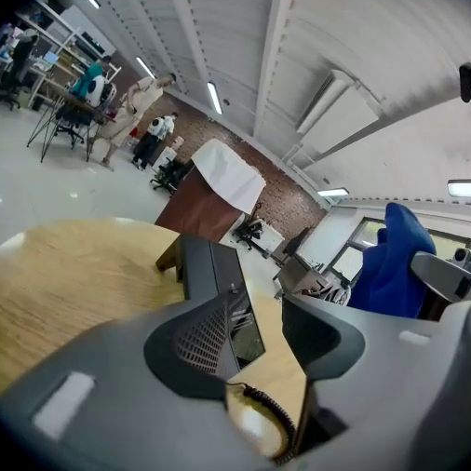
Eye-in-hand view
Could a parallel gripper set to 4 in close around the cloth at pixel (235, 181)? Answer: no
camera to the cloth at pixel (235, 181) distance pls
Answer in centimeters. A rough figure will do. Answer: Approximately 74 cm.
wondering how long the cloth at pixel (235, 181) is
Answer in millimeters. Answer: Approximately 436 mm.
